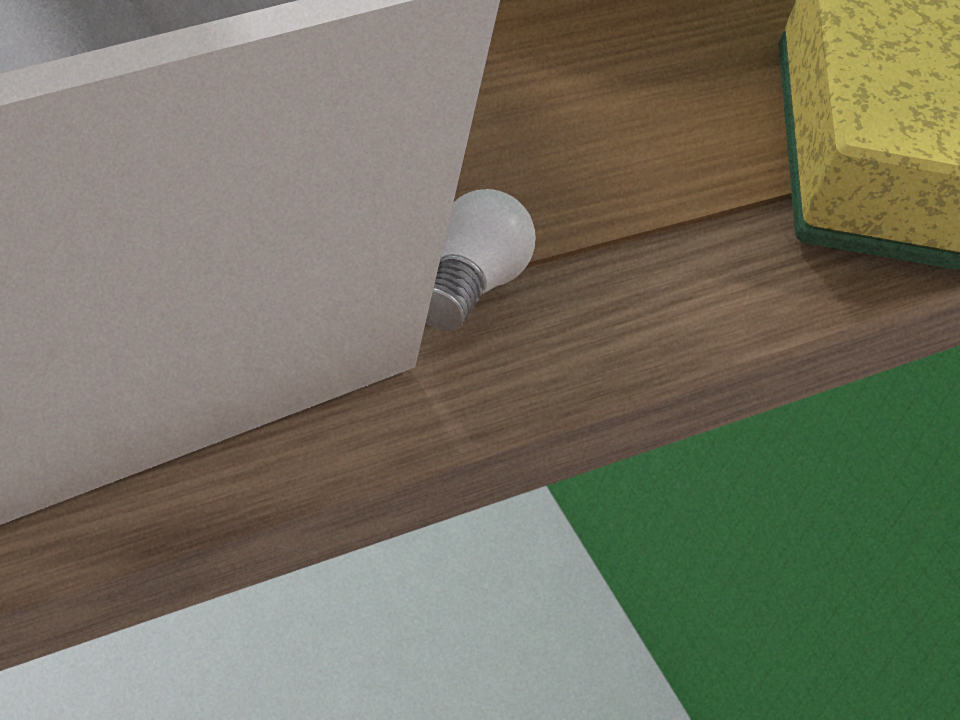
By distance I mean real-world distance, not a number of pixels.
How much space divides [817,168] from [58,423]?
221 mm

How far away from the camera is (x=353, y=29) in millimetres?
295

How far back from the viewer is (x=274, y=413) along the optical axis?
1.241 ft

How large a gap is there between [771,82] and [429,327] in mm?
155

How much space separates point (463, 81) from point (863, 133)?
0.149 metres

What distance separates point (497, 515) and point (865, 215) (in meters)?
0.917

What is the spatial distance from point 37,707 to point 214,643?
137 millimetres

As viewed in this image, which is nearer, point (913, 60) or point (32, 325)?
point (32, 325)

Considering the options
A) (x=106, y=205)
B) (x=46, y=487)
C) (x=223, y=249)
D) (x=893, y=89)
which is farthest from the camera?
(x=893, y=89)

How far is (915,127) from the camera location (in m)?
0.435

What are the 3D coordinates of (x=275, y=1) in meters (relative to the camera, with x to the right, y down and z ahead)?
(-0.049, -0.085, 0.381)

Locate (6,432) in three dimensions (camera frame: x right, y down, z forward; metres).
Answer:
(-0.097, 0.015, 0.327)

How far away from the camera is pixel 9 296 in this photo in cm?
29.7

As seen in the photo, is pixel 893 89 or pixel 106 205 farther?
pixel 893 89

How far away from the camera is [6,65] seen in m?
0.437

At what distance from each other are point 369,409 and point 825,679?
0.752 m

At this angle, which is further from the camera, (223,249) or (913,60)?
(913,60)

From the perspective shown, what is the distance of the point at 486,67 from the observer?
1.565ft

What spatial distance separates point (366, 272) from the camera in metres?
0.356

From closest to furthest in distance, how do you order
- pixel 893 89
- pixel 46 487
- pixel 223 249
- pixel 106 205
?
pixel 106 205, pixel 223 249, pixel 46 487, pixel 893 89

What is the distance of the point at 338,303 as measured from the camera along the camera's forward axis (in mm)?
359

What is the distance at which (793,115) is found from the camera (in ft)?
1.571

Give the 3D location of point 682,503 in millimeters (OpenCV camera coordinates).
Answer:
(148, 105, 1173)
